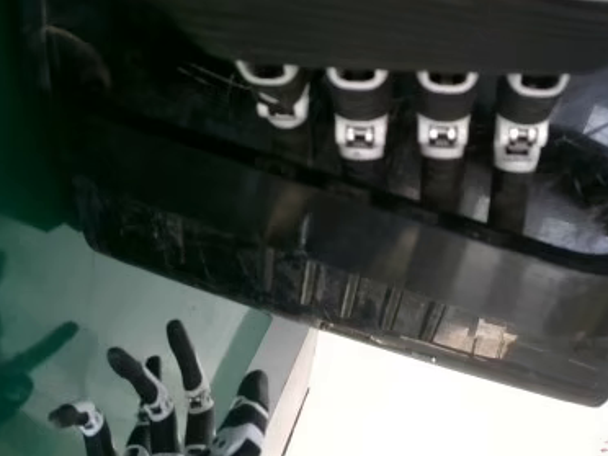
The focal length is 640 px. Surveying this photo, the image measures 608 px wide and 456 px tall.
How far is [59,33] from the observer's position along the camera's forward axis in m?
0.202

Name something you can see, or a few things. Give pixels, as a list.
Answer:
- handle (402, 244)

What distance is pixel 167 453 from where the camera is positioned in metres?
0.285

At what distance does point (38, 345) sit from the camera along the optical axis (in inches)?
11.60

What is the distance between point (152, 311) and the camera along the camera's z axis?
415mm

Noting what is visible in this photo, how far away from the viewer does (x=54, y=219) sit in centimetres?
27.7

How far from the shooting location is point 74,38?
0.202 metres

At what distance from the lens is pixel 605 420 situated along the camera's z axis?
1037mm

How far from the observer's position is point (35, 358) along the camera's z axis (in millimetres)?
296
